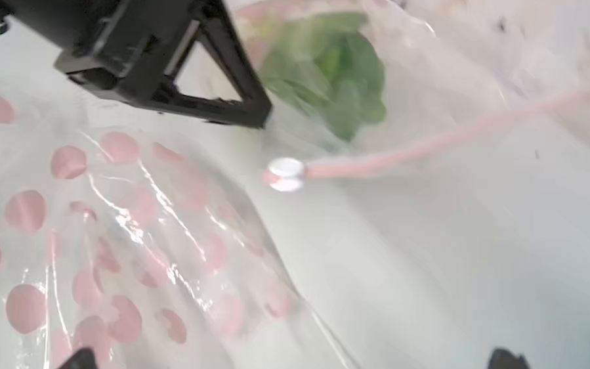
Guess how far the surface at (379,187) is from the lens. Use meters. 0.415 m.
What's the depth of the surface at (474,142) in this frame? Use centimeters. 46.8 cm.
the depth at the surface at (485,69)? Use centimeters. 55.9 cm.
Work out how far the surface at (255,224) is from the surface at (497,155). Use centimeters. 26.3 cm.
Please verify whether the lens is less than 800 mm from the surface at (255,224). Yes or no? Yes.
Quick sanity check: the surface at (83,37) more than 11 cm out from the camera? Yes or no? Yes.
